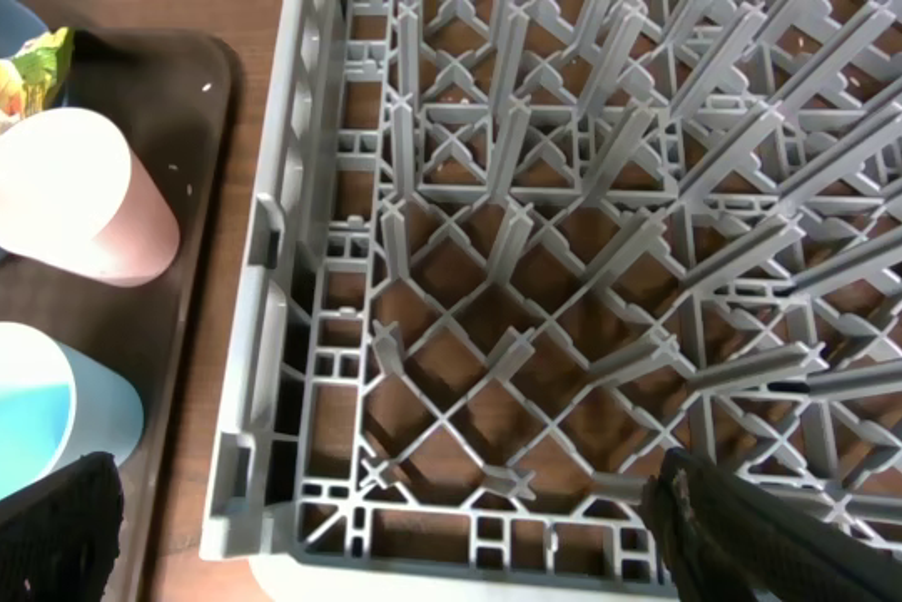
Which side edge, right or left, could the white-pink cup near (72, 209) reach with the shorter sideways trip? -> left
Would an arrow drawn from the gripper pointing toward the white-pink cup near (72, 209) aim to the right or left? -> left
